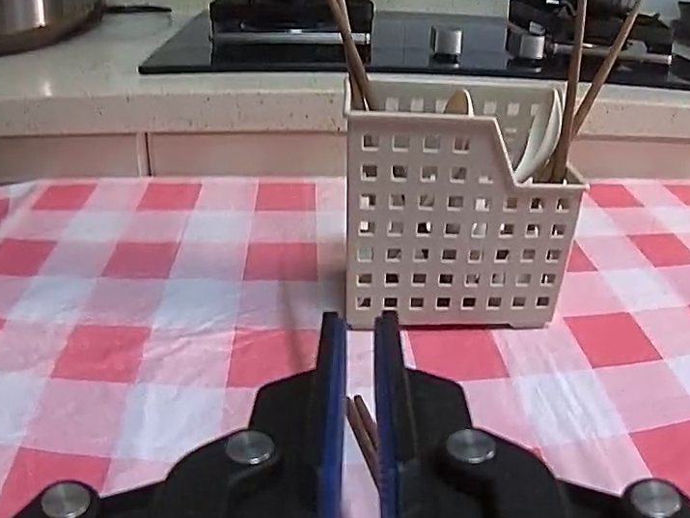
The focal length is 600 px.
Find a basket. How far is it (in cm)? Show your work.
Location: (451, 241)
Edges: (347, 202), (580, 202)
Apparent span = 580 - 347 = 233 px
True span ≈ 14.1 cm
Depth = focal length · true span / apparent span = 600 · 14.1 / 233 = 36.3 cm
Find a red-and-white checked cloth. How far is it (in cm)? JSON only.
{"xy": [113, 328], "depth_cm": 37.0}
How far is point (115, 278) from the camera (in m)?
0.422
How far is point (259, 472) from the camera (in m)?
0.074
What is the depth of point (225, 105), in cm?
55.4
